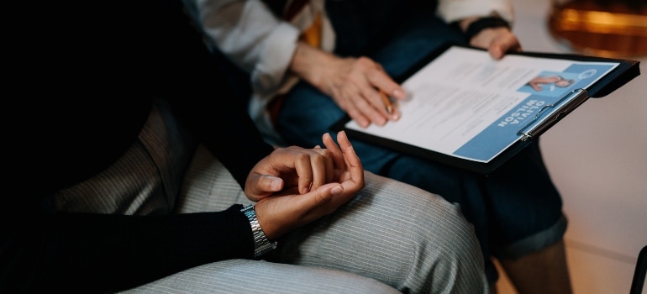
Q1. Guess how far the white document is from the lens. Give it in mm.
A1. The white document sits about 1124 mm away.

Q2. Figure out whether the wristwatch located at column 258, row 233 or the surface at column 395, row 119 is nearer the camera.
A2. The wristwatch located at column 258, row 233, it seems.

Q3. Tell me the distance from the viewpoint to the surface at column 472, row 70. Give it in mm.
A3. Approximately 1208 mm.

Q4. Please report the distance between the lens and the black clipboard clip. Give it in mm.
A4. 1016 mm or so.

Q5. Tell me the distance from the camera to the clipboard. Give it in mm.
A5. It's roughly 1019 mm from the lens.

